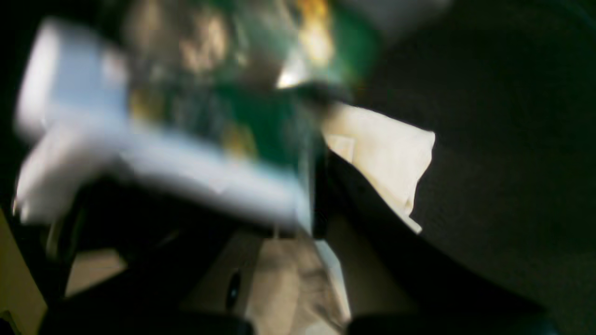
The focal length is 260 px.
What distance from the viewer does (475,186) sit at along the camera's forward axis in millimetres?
163

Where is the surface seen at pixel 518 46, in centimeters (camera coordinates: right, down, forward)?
(13.8, -7.6, 15.9)

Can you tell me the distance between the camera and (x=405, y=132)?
0.164 meters

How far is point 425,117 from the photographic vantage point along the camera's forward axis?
16.8 centimetres

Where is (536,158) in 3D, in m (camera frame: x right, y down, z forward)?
(0.146, -0.006, 0.155)

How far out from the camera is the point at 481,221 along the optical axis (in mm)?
163

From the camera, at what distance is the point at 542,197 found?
0.155 meters

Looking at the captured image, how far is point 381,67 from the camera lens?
0.175 m

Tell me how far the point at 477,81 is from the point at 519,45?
0.032 m

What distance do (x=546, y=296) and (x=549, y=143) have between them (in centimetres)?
9.4

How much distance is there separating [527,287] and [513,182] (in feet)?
0.216

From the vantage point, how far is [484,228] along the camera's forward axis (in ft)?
0.533

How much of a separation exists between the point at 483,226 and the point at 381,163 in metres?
0.077

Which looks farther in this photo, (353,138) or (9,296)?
(9,296)

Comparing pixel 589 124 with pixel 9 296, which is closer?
pixel 589 124

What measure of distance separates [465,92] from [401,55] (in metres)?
0.048

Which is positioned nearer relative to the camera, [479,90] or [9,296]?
[479,90]

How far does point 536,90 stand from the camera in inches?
6.14

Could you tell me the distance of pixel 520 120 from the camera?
158 mm

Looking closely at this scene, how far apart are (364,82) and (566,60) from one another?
0.397 ft

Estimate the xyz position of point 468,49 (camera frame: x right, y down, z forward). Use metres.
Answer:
(0.110, -0.077, 0.165)
